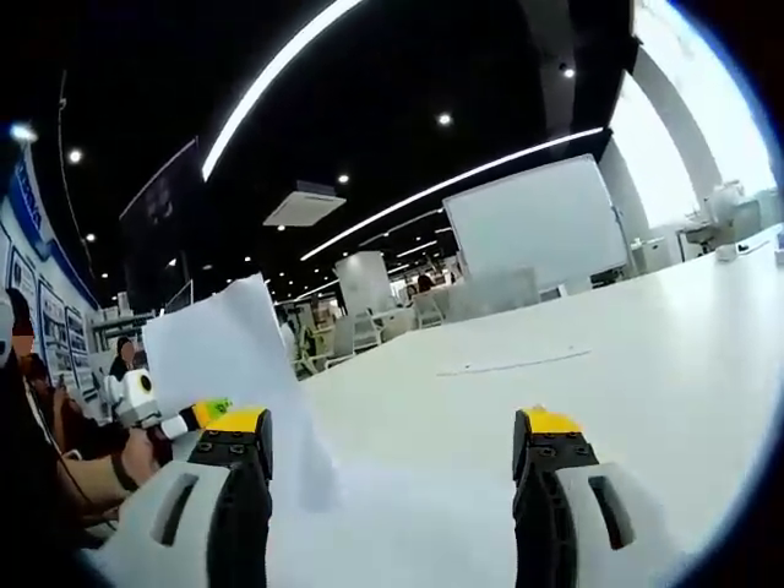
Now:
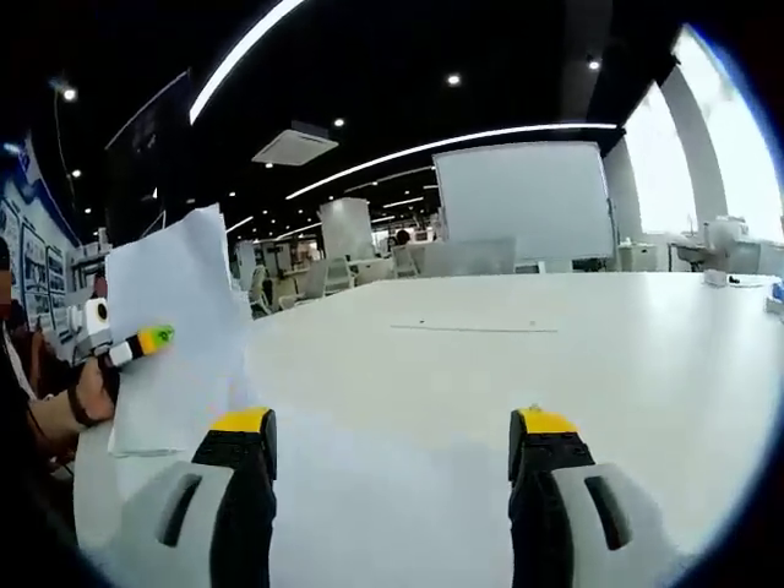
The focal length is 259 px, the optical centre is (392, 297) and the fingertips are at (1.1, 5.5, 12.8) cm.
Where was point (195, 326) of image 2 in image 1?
[252, 396]
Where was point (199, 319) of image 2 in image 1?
[255, 388]
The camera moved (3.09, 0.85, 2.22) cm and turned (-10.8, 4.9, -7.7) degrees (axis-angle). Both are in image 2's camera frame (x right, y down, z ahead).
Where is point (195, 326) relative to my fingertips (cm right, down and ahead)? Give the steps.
Match in image 1: (252, 396)
Lens distortion: too large to triangulate
Depth ≈ 23.8 cm
Right of the camera ≈ -23.2 cm
Down from the camera ≈ 3.4 cm
From the fingertips = (right, down, depth) - fingertips = (-23.2, 3.4, 23.8) - (1.1, 5.5, 12.8) = (-24.3, -2.1, 11.0) cm
Would the fingertips close on that exact spot? no
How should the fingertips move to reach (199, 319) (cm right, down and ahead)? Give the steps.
Match in image 1: (255, 388)
Lens distortion: too large to triangulate
Depth ≈ 24.2 cm
Right of the camera ≈ -22.9 cm
Down from the camera ≈ 2.6 cm
From the fingertips = (right, down, depth) - fingertips = (-22.9, 2.6, 24.2) - (1.1, 5.5, 12.8) = (-24.0, -2.9, 11.4) cm
Would the fingertips close on that exact spot? no
